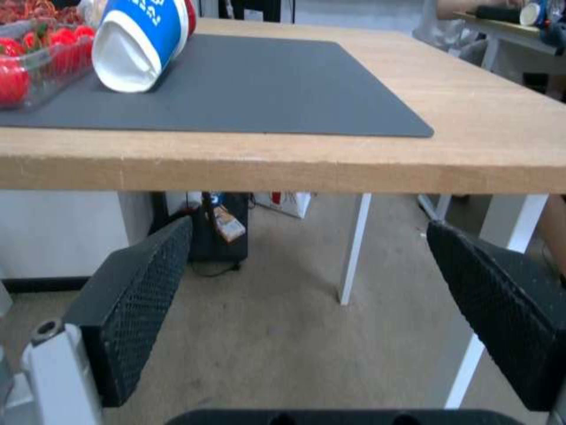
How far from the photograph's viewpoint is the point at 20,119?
231 mm

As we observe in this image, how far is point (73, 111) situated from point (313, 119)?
215 millimetres

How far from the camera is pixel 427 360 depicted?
95.6 cm

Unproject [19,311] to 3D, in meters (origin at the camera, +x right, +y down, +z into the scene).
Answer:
(-0.925, 0.252, 0.991)

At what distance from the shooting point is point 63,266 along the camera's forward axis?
3.360 feet

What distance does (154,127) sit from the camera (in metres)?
0.24

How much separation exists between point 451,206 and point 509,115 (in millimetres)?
1533

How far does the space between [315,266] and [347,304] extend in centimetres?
19.9

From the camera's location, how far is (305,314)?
42.06 inches

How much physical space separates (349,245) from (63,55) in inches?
34.90

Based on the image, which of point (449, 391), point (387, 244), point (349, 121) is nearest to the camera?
point (349, 121)

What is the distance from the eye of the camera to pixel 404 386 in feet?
2.92

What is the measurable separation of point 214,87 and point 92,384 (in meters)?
0.31

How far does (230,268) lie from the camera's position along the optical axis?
1.20m

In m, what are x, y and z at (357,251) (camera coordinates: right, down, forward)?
(0.261, 0.096, 1.001)

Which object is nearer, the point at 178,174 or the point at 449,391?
the point at 178,174

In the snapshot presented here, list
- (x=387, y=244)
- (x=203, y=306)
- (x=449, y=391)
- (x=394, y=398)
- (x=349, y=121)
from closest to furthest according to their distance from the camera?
(x=349, y=121), (x=449, y=391), (x=394, y=398), (x=203, y=306), (x=387, y=244)

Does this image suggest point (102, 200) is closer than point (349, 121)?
No

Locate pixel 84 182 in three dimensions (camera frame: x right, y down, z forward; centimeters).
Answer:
(-14.5, -1.8, 20.6)

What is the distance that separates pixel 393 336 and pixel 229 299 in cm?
61.2

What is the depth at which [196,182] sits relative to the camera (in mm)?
213

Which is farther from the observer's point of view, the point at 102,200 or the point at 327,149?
the point at 102,200

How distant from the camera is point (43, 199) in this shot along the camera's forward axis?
909 millimetres
